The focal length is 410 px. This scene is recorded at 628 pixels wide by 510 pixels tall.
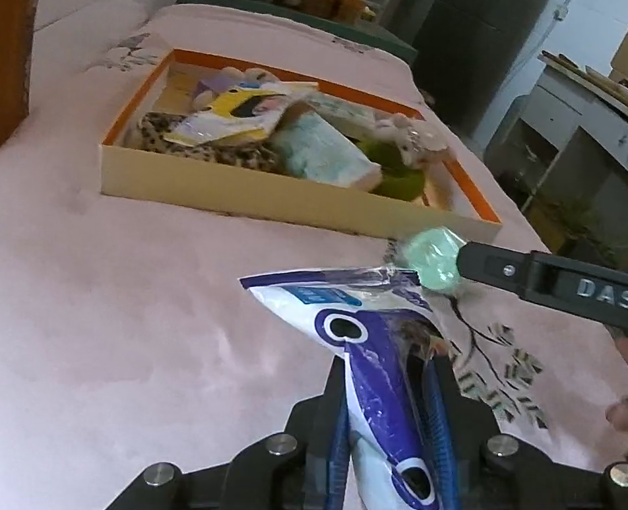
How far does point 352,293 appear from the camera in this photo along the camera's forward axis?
0.124m

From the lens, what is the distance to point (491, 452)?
66mm

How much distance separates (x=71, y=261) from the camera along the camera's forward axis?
7.36 inches

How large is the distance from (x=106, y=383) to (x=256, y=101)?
0.228m

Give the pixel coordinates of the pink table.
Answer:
(35, 329)

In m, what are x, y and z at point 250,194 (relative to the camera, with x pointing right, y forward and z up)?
(-0.040, 0.250, 0.037)

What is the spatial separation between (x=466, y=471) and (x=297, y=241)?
0.202 metres

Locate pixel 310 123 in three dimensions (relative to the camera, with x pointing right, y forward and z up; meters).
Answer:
(-0.005, 0.295, 0.098)

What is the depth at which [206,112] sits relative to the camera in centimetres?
27.9

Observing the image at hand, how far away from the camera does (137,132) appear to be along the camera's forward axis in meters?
0.289

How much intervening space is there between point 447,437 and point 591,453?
192mm

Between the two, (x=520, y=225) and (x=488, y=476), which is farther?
(x=520, y=225)

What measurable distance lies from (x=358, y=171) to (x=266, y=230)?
0.077 meters

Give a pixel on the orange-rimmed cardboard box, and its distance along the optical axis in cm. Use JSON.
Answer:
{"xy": [292, 197], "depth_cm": 25.7}

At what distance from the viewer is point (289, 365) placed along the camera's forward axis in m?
0.185

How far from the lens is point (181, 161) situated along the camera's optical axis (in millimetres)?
228

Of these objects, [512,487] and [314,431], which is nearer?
[512,487]

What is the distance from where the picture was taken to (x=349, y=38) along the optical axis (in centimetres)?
117.0

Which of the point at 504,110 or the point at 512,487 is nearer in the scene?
the point at 512,487
